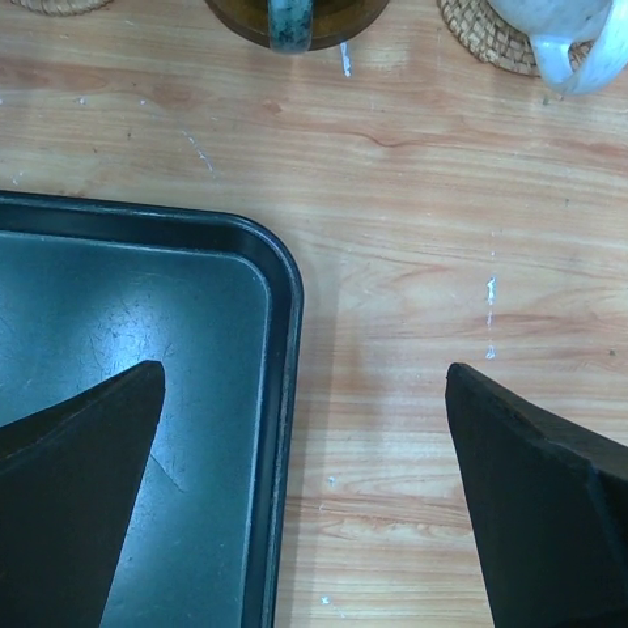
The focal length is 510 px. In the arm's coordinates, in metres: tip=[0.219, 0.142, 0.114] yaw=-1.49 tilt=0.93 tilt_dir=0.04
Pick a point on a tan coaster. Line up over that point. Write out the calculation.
Tan coaster: at (488, 39)
Where the gripper would land: (299, 365)
Offset right in the image ≈ 0.096 m
Offset up in the image ≈ 0.164 m
Image right, in the arm's axes = (cos(yaw), sin(yaw)) = (cos(-1.49), sin(-1.49)) = (0.081, -0.997)
Image up, in the arm's axes = (-sin(yaw), cos(yaw)) = (0.997, 0.081)
Move = offset right * image right + offset up * image up = 0.096 * (0.081, -0.997) + 0.164 * (0.997, 0.081) = (0.171, -0.082) m
Target = tip + move = (0.219, 0.142) + (0.171, -0.082) = (0.390, 0.060) m
Length of the move = sqrt(0.171^2 + (-0.082)^2) = 0.190 m
Lined up before moving (within 0.02 m)? 0.190 >= 0.02, so no
